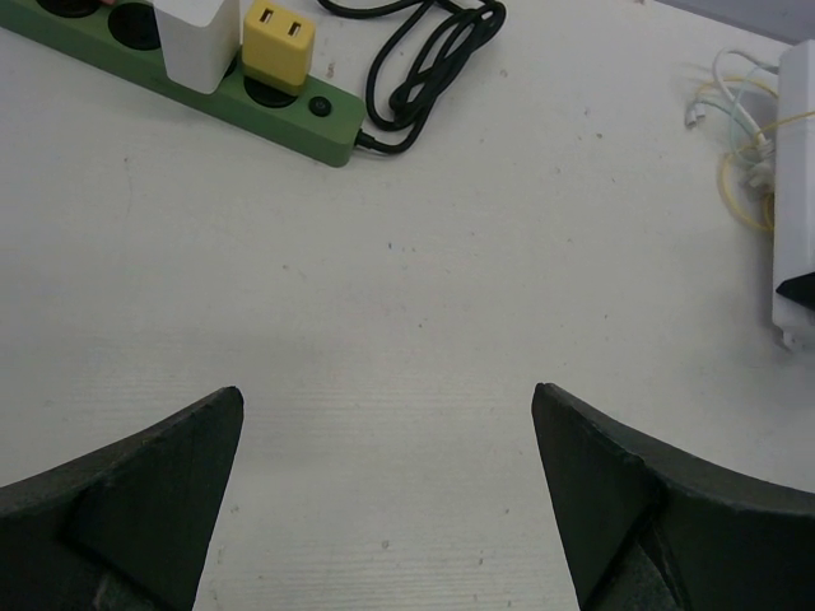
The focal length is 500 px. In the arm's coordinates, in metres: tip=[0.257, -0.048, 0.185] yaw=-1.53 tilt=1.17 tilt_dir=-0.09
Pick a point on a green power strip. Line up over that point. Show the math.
Green power strip: pixel (293, 120)
Where the gripper would land: (316, 432)
Gap right in the image ≈ -0.031 m
Gap up in the image ≈ 0.207 m
Image right, in the arm's axes = (cos(yaw), sin(yaw)) = (cos(-1.53), sin(-1.53)) = (0.041, -0.999)
Image up, in the arm's axes = (-sin(yaw), cos(yaw)) = (0.999, 0.041)
Move = gap right * image right + gap up * image up = -0.031 * (0.041, -0.999) + 0.207 * (0.999, 0.041) = (0.206, 0.039) m
Target = tip + move = (0.257, -0.048) + (0.206, 0.039) = (0.463, -0.009) m
Length of the move = sqrt(0.206^2 + 0.039^2) = 0.210 m
Lined up before the move (within 0.02 m)? 0.210 >= 0.02, so no
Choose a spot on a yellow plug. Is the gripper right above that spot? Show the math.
Yellow plug: pixel (276, 45)
Where the gripper would land: (316, 432)
Gap right in the image ≈ -0.046 m
Gap up in the image ≈ 0.229 m
Image right, in the arm's axes = (cos(yaw), sin(yaw)) = (cos(-1.53), sin(-1.53)) = (0.041, -0.999)
Image up, in the arm's axes = (-sin(yaw), cos(yaw)) = (0.999, 0.041)
Move = gap right * image right + gap up * image up = -0.046 * (0.041, -0.999) + 0.229 * (0.999, 0.041) = (0.227, 0.055) m
Target = tip + move = (0.257, -0.048) + (0.227, 0.055) = (0.484, 0.007) m
Length of the move = sqrt(0.227^2 + 0.055^2) = 0.234 m
Lined up (within 0.02 m)? 0.234 >= 0.02, so no
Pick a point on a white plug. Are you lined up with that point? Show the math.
White plug: pixel (198, 45)
Where the gripper would land: (316, 432)
Gap right in the image ≈ -0.089 m
Gap up in the image ≈ 0.216 m
Image right, in the arm's axes = (cos(yaw), sin(yaw)) = (cos(-1.53), sin(-1.53)) = (0.041, -0.999)
Image up, in the arm's axes = (-sin(yaw), cos(yaw)) = (0.999, 0.041)
Move = gap right * image right + gap up * image up = -0.089 * (0.041, -0.999) + 0.216 * (0.999, 0.041) = (0.212, 0.098) m
Target = tip + move = (0.257, -0.048) + (0.212, 0.098) = (0.469, 0.050) m
Length of the move = sqrt(0.212^2 + 0.098^2) = 0.234 m
Lined up (within 0.02 m)? 0.234 >= 0.02, so no
